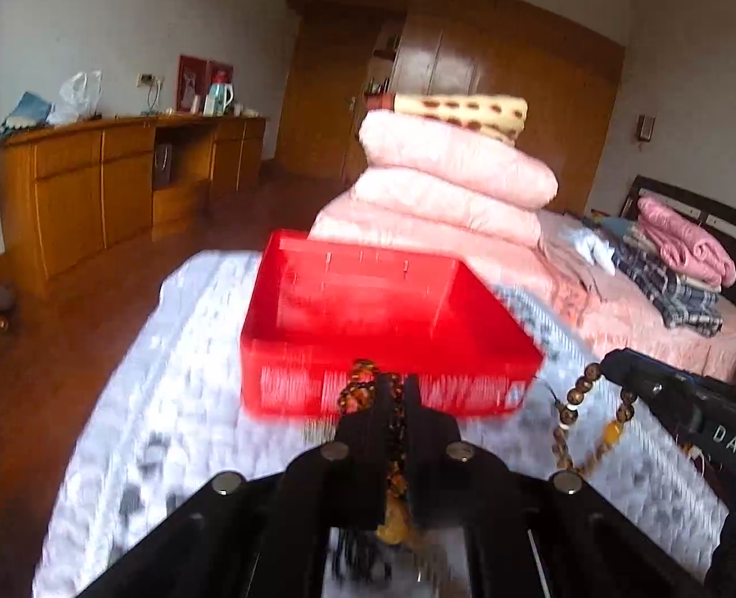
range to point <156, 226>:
166.4 cm
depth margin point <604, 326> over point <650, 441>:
61.8 cm
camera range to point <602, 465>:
23.8 cm
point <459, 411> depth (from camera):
27.4 cm
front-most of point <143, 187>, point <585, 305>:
point <585, 305>
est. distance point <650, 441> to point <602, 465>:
9.7 cm
